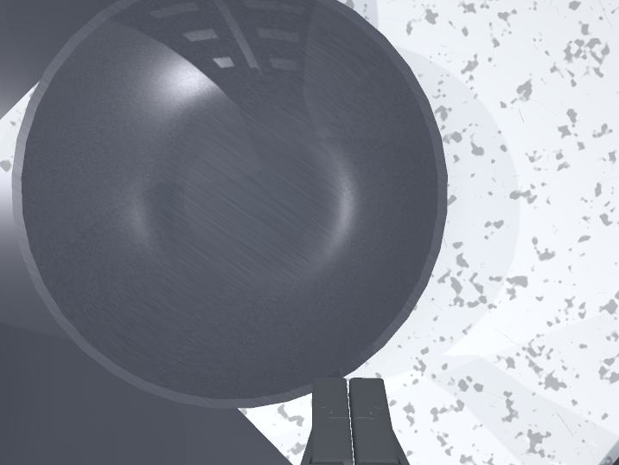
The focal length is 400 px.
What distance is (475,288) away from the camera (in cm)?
16.7

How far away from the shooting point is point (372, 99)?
0.14 metres

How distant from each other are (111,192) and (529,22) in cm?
17.8

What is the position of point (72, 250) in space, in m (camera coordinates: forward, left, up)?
(0.138, 0.081, -0.006)

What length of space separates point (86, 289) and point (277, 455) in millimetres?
104

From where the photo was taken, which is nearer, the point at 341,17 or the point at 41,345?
the point at 341,17

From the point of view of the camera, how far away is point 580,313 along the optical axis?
0.551 feet

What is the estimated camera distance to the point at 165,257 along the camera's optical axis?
16.0 cm

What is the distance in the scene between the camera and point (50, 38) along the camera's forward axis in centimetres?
16.5

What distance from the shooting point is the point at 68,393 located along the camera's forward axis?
172mm

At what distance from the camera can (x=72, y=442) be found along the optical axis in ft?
0.57

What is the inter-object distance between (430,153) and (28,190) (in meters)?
0.13

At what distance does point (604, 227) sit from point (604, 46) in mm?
73

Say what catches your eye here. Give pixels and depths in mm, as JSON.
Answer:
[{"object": "bowl", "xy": [229, 195], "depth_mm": 162}]

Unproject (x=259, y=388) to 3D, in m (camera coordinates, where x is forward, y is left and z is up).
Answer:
(0.130, 0.016, -0.050)

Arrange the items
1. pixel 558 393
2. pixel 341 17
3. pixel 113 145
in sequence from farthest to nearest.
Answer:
1. pixel 558 393
2. pixel 113 145
3. pixel 341 17

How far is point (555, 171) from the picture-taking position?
165 millimetres

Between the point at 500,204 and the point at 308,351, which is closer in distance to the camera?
the point at 308,351
